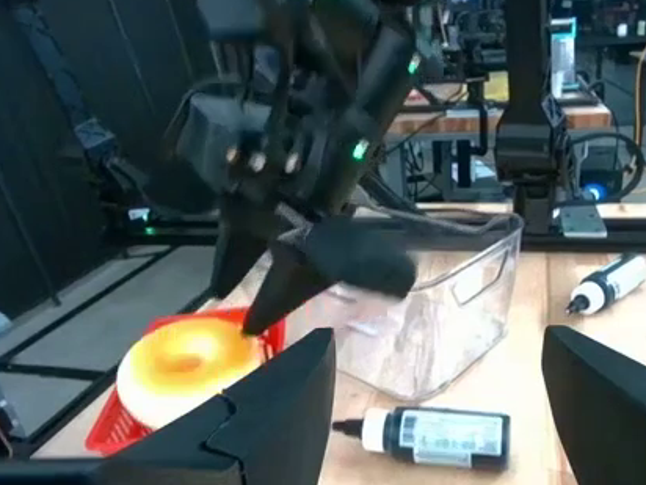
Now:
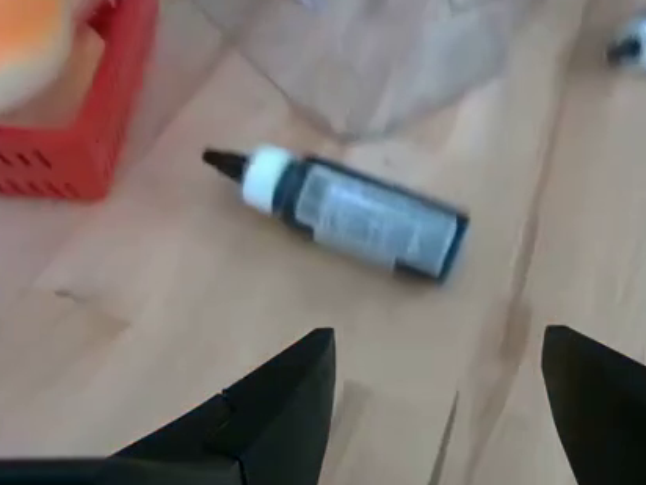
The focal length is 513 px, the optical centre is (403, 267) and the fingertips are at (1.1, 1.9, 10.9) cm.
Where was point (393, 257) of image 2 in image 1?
[468, 452]
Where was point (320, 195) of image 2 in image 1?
[412, 426]
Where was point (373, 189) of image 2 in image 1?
[444, 414]
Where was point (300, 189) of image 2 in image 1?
[398, 427]
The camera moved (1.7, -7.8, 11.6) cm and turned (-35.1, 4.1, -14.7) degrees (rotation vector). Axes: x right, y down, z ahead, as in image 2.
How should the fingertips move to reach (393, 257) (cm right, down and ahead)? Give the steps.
Match in image 1: (468, 452)
Lens distortion: small
Without the rotation = (468, 452) rotated by (35.1, -4.1, 14.7) degrees = (422, 136)
Disparity in y = 136 - 257 = -121 px
Pixels from centre = 136 - 267 = -131 px
Depth = (focal length * move down - pixels from centre * move ahead) / disparity = (513 * (-7.8) - (-131) * 11.6) / (-121) = (-4001.4 - (-1519.6)) / (-121) = -2481.8 / (-121) = 20.5 cm
Right of the camera = (x - centre x) * depth / focal length = (393 - 403) * 20.5 / 513 = -0.4 cm
Down from the camera = (y - centre y) * depth / focal length = (257 - 267) * 20.5 / 513 = -0.4 cm
From the fingertips = (right, down, depth) - fingertips = (-0.4, -0.4, 20.5) - (1.1, 1.9, 10.9) = (-1.5, -2.3, 9.6) cm
Between the fingers? no
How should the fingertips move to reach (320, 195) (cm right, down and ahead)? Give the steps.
Match in image 1: (412, 426)
Lens distortion: small
Without the rotation = (412, 426) rotated by (35.1, -4.1, 14.7) degrees = (375, 97)
Disparity in y = 97 - 195 = -98 px
Pixels from centre = 97 - 267 = -170 px
Depth = (focal length * move down - pixels from centre * move ahead) / disparity = (513 * (-7.8) - (-170) * 11.6) / (-98) = (-4001.4 - (-1972)) / (-98) = -2029.4 / (-98) = 20.7 cm
Right of the camera = (x - centre x) * depth / focal length = (320 - 403) * 20.7 / 513 = -3.3 cm
Down from the camera = (y - centre y) * depth / focal length = (195 - 267) * 20.7 / 513 = -2.9 cm
From the fingertips = (right, down, depth) - fingertips = (-3.3, -2.9, 20.7) - (1.1, 1.9, 10.9) = (-4.4, -4.8, 9.8) cm
Between the fingers? no
